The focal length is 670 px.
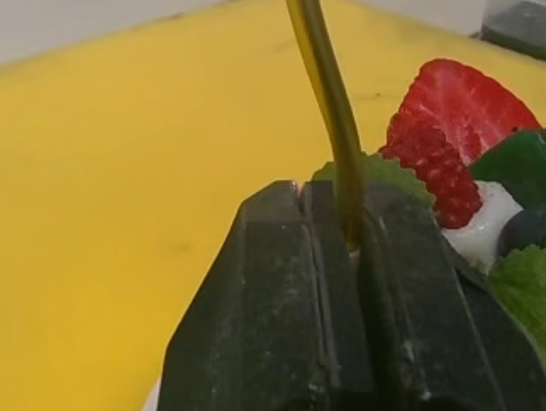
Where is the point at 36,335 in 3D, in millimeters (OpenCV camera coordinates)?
(-64, 35, 184)

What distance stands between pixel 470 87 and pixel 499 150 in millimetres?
25

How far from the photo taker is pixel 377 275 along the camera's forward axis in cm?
7.2

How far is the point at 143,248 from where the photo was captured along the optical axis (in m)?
0.219

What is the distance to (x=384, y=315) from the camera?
67 millimetres

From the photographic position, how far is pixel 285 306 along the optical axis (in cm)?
6.4

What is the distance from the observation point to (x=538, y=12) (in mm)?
393

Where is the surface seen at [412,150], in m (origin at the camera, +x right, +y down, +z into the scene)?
(0.023, -0.009, 0.111)

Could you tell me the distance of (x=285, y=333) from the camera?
0.062 m

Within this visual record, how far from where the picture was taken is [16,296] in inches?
7.71

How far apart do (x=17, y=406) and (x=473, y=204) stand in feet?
0.391

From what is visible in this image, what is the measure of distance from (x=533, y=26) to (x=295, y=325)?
0.391 meters

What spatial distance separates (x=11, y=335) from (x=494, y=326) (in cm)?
14.9

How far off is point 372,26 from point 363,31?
0.047ft

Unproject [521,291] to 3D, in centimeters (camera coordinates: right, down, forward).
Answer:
(3.3, 1.1, 9.2)

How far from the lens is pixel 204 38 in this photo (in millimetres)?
383

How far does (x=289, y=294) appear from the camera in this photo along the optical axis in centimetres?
6.6
